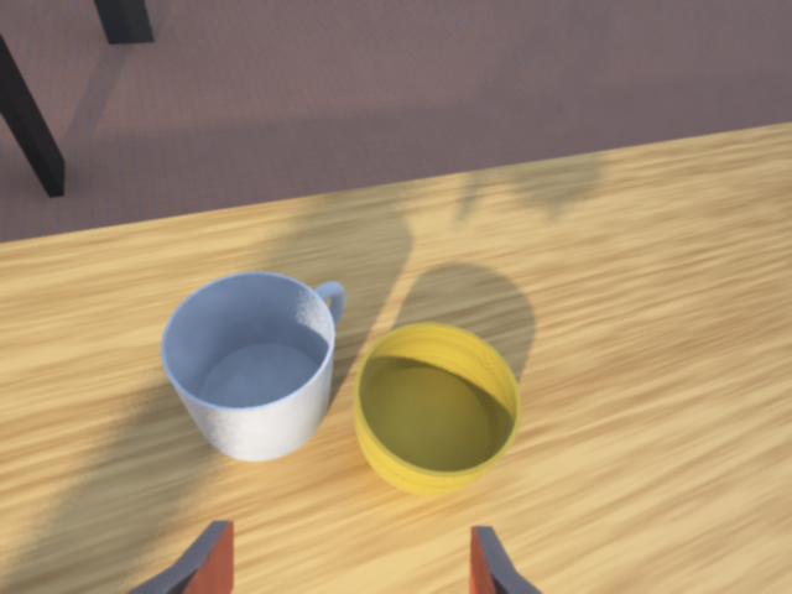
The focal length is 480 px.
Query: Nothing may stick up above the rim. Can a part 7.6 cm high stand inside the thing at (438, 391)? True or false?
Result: False.
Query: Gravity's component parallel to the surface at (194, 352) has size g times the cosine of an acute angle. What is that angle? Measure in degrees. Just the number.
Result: 2
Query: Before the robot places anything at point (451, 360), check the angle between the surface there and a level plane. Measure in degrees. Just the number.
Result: 83
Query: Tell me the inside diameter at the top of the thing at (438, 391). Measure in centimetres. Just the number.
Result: 9.5
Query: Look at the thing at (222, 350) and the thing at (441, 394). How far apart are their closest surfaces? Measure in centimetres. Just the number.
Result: 1.5
